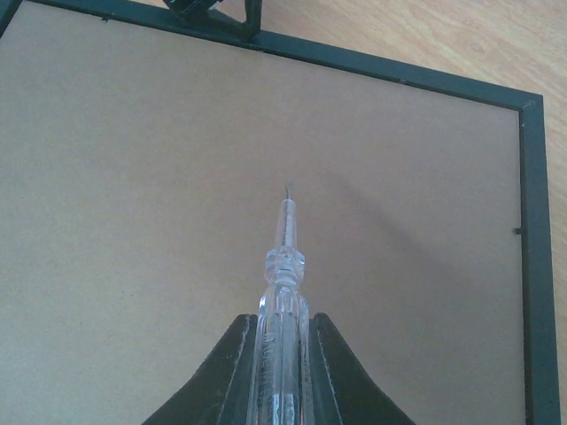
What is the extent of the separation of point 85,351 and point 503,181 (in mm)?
310

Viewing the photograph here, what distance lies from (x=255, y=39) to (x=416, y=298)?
0.23 meters

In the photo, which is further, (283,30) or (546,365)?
(283,30)

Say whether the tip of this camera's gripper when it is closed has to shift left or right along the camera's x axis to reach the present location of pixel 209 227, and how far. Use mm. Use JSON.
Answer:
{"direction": "left", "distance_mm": 48}

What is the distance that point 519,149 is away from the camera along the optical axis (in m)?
0.27

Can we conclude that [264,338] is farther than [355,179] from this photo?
No

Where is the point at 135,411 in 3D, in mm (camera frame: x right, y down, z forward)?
(-81, 113, 194)

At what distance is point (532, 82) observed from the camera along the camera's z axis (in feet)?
1.02

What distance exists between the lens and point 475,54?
0.32m

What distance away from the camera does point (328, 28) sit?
0.32 m

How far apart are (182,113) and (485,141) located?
9.32 inches

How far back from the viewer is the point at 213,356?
0.07m

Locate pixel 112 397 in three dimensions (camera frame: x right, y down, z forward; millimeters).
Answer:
(-96, 106, 195)

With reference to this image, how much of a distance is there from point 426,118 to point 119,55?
0.25m

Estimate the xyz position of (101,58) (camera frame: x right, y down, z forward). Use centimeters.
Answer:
(-13.8, -11.6, 26.4)

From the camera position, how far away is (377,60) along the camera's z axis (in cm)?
28.4

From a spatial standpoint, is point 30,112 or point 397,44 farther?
point 397,44

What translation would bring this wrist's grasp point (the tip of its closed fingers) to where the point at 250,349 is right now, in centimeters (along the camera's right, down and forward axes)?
(-0.7, -0.6, -2.5)

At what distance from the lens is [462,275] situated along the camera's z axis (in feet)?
0.78

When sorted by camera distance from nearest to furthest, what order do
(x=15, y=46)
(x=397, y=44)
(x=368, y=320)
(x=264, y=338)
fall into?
(x=264, y=338)
(x=368, y=320)
(x=15, y=46)
(x=397, y=44)

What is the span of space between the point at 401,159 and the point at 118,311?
0.725ft

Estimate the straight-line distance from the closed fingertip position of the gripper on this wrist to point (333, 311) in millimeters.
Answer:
132

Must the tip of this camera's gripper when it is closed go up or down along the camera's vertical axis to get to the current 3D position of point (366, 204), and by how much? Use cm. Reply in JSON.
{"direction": "up", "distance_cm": 3.8}

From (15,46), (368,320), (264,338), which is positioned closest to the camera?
(264,338)

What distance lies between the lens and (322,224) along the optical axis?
0.24 metres

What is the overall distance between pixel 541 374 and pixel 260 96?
267 millimetres

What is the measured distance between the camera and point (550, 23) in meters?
0.34
